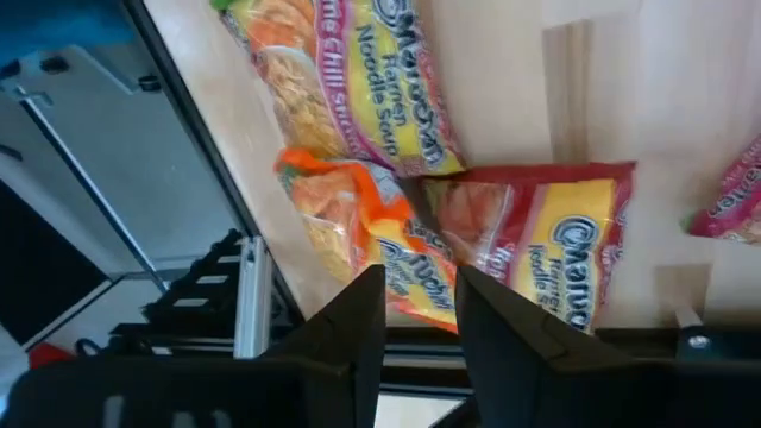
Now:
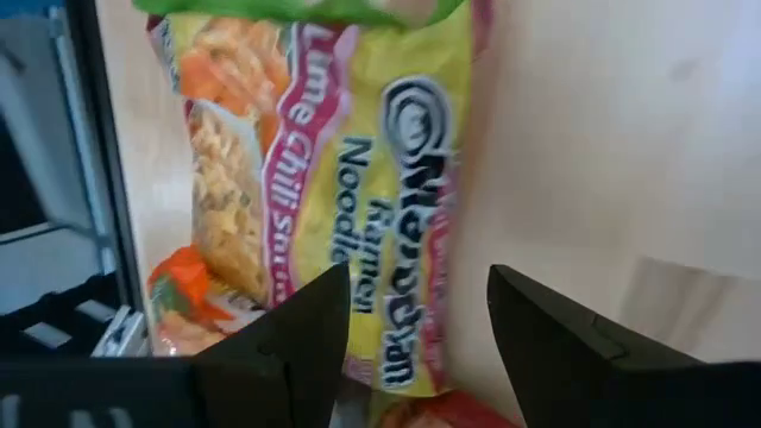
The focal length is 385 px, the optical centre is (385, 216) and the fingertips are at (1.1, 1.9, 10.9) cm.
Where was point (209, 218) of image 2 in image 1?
[293, 120]
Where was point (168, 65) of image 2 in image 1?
[239, 35]
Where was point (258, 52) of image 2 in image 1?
[291, 3]
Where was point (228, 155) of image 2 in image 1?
[293, 73]
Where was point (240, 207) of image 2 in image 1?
[309, 103]
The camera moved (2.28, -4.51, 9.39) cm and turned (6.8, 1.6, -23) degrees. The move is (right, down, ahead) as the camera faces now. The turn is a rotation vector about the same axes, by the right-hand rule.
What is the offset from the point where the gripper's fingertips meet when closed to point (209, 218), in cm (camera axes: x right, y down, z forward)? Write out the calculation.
Same point in image 1: (293, 120)
Lens distortion: small
Without the rotation = (293, 120) rotated by (-6.8, -1.6, 23) degrees = (320, 136)
Parallax in x = 320 - 209 = 111 px
Pixels from centre = 320 - 385 = -65 px
Depth = (focal length * move right - pixels from centre * move ahead) / parallax = (385 * 2.28 - (-65) * 9.39) / 111 = (877.8 - (-610.35)) / 111 = 1488.15 / 111 = 13.4 cm
Right of the camera = (x - centre x) * depth / focal length = (209 - 385) * 13.4 / 385 = -6.1 cm
Down from the camera = (y - centre y) * depth / focal length = (218 - 216) * 13.4 / 385 = 0.1 cm
Offset = (right, down, depth) - fingertips = (-6.1, 0.1, 13.4) - (1.1, 1.9, 10.9) = (-7.2, -1.8, 2.5) cm
If I closed now, would that point be between the fingertips? no
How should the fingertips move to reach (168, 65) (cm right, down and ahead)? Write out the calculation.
Same point in image 1: (239, 35)
Lens distortion: small
Without the rotation = (239, 35) rotated by (-6.8, -1.6, 23) degrees = (305, 44)
Parallax in x = 305 - 168 = 137 px
Pixels from centre = 305 - 385 = -80 px
Depth = (focal length * move right - pixels from centre * move ahead) / parallax = (385 * 2.28 - (-80) * 9.39) / 137 = (877.8 - (-751.2)) / 137 = 1629 / 137 = 11.9 cm
Right of the camera = (x - centre x) * depth / focal length = (168 - 385) * 11.9 / 385 = -6.7 cm
Down from the camera = (y - centre y) * depth / focal length = (65 - 216) * 11.9 / 385 = -4.7 cm
Offset = (right, down, depth) - fingertips = (-6.7, -4.7, 11.9) - (1.1, 1.9, 10.9) = (-7.8, -6.6, 1.0) cm
If I closed now, would that point be between the fingertips? no
